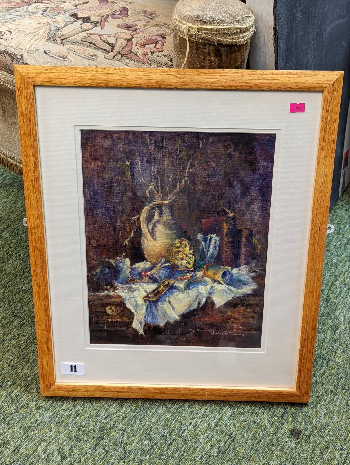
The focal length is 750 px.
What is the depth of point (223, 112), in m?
1.232
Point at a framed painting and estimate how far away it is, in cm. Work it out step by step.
Position in the image: (177, 228)
Opposite edges: (170, 70), (184, 396)
Size in pixels = sqrt((184 - 170)^2 + (396 - 70)^2) = 326 px
Real size ≈ 57.0 cm
Distance = focal length * real size / size in pixels = 750 * 57.0 / 326 = 131.1 cm
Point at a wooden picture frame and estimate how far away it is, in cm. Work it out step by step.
Position in the image: (177, 81)
Opposite edges: (168, 70), (188, 398)
Size in pixels = sqrt((188 - 168)^2 + (398 - 70)^2) = 329 px
Real size ≈ 56.0 cm
Distance = focal length * real size / size in pixels = 750 * 56.0 / 329 = 127.7 cm
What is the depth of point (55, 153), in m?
1.262
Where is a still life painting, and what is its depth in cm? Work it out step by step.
Position in the image: (177, 235)
Opposite edges: (175, 131), (179, 345)
Size in pixels = sqrt((179 - 175)^2 + (345 - 131)^2) = 214 px
Real size ≈ 37.6 cm
Distance = focal length * real size / size in pixels = 750 * 37.6 / 214 = 131.8 cm
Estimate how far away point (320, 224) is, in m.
1.297
